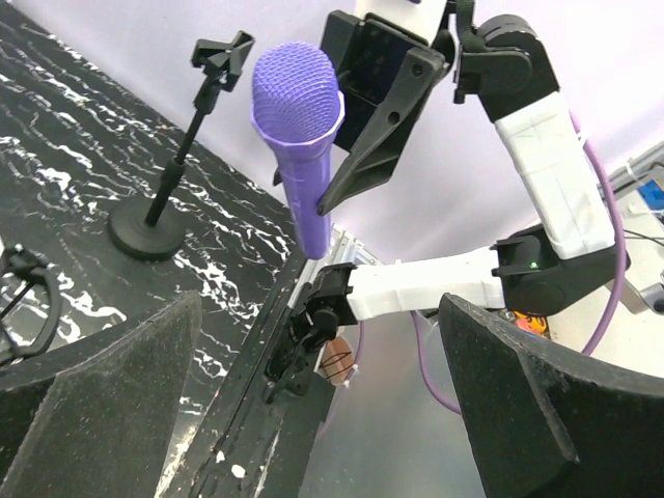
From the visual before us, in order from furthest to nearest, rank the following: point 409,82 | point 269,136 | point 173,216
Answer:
point 173,216 → point 409,82 → point 269,136

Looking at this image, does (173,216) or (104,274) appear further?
(173,216)

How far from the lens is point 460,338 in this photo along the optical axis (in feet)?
0.422

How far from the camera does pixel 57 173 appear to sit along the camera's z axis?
57.2 centimetres

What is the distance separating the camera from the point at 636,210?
8.596 feet

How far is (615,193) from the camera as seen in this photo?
64.4 centimetres

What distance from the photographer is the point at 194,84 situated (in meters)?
0.735

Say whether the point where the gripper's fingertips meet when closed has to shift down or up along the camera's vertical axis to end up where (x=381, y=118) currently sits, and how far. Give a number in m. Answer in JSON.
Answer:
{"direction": "up", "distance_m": 0.108}

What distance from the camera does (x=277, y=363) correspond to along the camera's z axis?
59.4cm

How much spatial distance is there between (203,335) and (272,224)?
27.5cm

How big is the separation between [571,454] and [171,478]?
18.92 inches

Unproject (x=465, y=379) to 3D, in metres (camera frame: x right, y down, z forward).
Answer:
(0.043, 0.039, 0.123)

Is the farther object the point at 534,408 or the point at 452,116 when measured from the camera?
the point at 452,116

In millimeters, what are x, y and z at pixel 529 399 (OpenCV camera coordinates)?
(44, 32, 86)

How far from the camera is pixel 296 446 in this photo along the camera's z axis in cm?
54.4

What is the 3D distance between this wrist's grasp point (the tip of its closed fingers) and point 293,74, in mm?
111

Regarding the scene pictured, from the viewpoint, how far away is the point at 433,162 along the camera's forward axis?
730mm

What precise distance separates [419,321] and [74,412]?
32.80 inches

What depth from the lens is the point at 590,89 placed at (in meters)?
0.603

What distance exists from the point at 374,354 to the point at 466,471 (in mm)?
252

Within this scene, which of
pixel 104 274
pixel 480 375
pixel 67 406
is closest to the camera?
pixel 67 406

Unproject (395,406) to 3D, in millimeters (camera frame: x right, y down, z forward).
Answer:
(121, 261, 688)

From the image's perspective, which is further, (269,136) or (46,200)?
(46,200)

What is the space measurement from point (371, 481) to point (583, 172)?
0.486 metres

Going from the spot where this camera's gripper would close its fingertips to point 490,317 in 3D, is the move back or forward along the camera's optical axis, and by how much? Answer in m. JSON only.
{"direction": "back", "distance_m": 0.036}

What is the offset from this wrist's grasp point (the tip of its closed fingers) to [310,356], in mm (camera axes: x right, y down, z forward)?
(-19, 144, 487)

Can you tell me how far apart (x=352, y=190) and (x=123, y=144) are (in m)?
0.531
